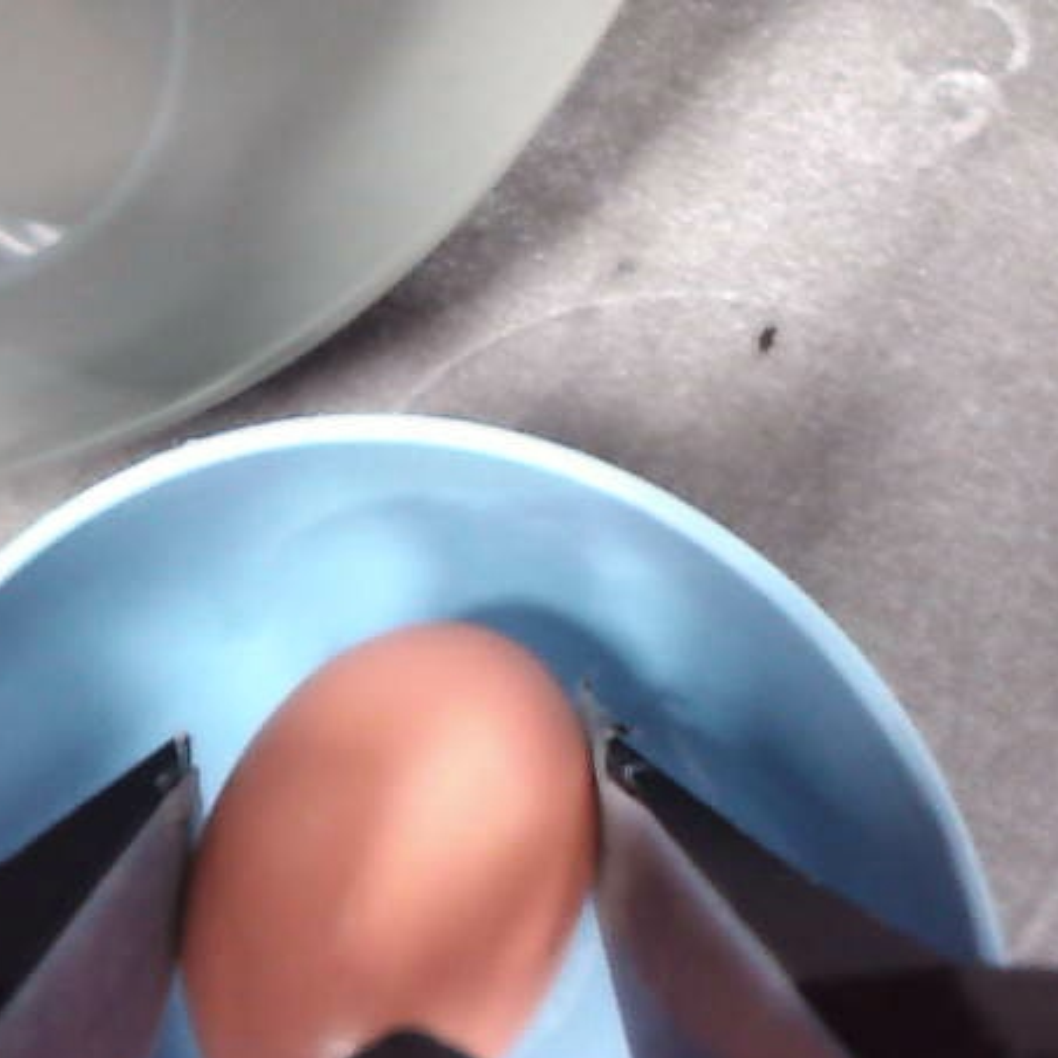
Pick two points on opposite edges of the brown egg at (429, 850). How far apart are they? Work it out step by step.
Actual span ≈ 4.7 cm
Opposite edges: (183, 931), (595, 797)
Apparent span = sqrt((595 - 183)^2 + (931 - 797)^2) = 433 px
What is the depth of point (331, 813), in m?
0.107
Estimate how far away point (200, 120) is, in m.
0.115
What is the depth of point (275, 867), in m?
0.106
